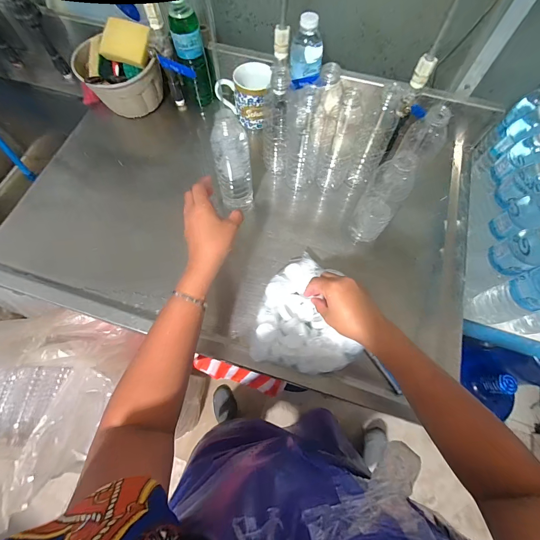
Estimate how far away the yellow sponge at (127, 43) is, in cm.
60.8
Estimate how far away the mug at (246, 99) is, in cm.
63.6
